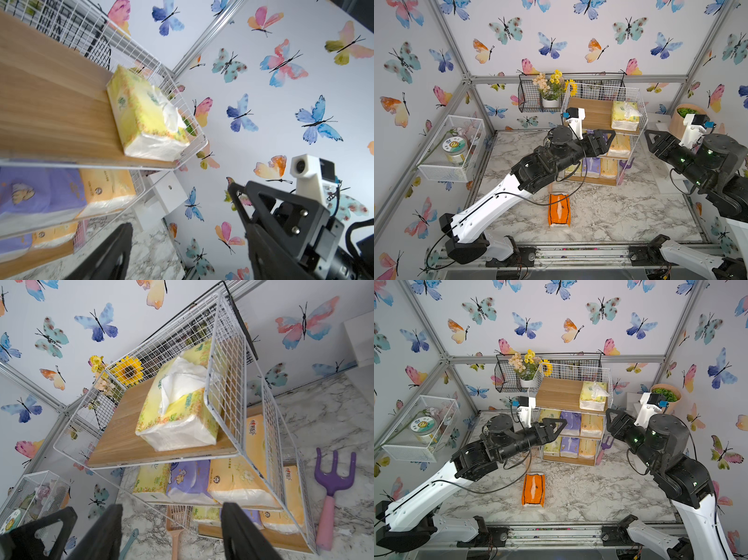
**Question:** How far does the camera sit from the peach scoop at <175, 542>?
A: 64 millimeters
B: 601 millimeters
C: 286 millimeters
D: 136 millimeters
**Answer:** B: 601 millimeters

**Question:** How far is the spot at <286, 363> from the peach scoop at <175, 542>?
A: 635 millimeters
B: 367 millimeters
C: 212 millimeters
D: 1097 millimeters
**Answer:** A: 635 millimeters

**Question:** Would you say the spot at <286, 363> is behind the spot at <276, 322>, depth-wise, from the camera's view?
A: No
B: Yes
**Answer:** B: Yes

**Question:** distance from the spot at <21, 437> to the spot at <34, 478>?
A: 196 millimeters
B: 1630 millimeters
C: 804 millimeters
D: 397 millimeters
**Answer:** A: 196 millimeters

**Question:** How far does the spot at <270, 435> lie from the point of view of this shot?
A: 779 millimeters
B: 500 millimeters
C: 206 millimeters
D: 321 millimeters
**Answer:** D: 321 millimeters

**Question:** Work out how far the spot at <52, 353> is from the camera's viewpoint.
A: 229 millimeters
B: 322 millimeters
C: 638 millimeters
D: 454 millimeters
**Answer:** C: 638 millimeters

